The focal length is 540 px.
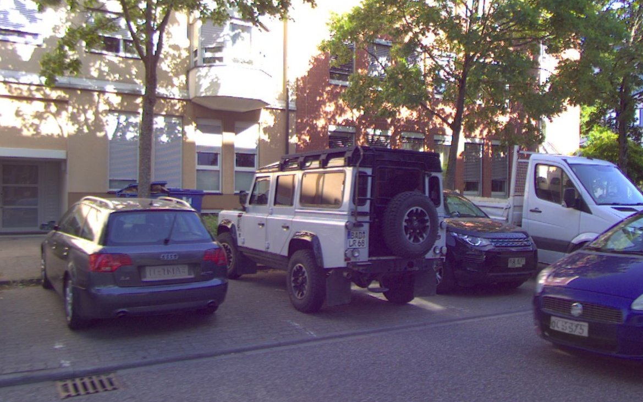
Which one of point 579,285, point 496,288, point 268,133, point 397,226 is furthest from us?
point 268,133

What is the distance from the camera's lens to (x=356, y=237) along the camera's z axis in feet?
21.4

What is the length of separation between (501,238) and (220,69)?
36.8ft

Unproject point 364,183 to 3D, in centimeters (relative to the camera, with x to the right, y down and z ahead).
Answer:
(51, -19, 652)

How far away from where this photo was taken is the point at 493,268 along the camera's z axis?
853 centimetres

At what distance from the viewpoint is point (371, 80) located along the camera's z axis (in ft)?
55.1

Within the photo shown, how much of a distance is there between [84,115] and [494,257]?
42.4 ft

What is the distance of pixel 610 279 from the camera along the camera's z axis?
519 centimetres

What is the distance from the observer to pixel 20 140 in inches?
610

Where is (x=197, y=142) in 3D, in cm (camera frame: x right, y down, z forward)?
(-417, -191, 1817)

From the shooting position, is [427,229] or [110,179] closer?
[427,229]

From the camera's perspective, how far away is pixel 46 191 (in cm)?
1750

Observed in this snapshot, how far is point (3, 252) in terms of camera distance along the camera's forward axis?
36.3 feet

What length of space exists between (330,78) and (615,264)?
16.5 metres

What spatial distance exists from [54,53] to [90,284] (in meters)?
9.11

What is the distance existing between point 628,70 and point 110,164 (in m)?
17.1

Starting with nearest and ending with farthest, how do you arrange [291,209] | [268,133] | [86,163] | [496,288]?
[291,209]
[496,288]
[86,163]
[268,133]

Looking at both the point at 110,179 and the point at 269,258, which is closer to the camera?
the point at 269,258

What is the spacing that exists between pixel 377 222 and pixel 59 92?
13.0 m

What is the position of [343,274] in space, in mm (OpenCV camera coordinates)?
(262, 849, 6531)

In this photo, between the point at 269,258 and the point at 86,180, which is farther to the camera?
the point at 86,180

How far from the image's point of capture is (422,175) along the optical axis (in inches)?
277

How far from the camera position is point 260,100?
18.2 metres
